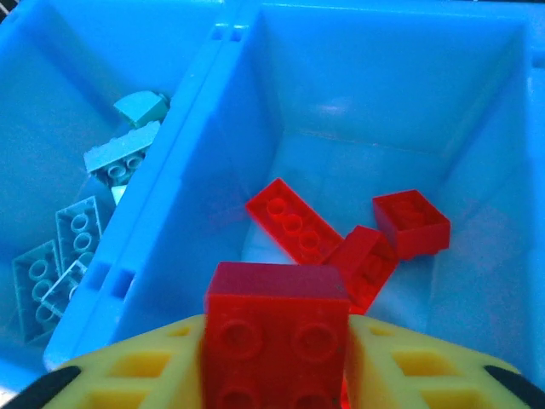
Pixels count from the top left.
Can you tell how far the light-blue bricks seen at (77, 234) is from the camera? 23.9 centimeters
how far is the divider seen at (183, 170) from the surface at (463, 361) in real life 11.7 centimeters
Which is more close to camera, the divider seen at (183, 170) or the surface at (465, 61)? the divider seen at (183, 170)
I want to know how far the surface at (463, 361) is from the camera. 6.5 centimeters
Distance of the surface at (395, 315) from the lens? 20.5 centimeters
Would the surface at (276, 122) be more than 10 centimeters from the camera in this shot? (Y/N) Y
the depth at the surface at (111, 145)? 25.1 centimeters
